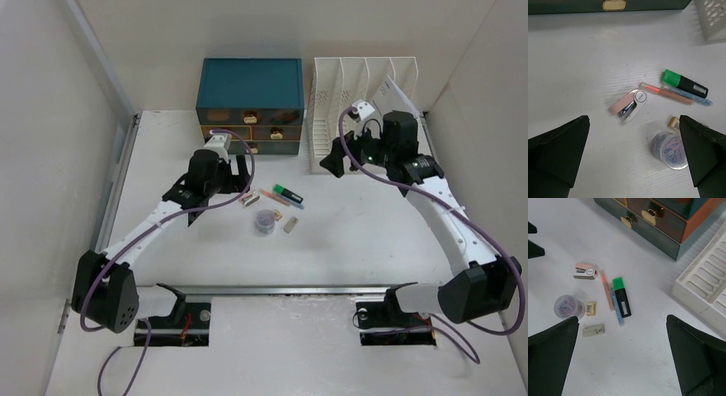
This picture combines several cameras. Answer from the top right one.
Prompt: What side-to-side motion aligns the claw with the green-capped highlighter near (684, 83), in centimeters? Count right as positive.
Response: +9.7

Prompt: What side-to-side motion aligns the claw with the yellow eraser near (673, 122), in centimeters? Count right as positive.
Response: +7.3

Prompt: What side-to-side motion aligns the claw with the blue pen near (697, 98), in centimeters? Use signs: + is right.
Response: +12.8

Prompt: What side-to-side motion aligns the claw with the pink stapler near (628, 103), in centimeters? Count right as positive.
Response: -1.2

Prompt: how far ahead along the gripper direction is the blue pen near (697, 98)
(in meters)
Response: 0.134

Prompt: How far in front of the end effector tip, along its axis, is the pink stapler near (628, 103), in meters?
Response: 0.093

